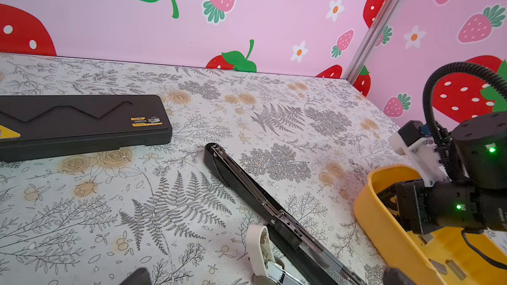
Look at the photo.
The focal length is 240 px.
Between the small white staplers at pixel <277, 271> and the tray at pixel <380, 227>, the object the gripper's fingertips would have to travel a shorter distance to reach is the small white staplers.
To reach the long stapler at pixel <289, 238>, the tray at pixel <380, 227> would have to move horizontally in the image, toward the left.
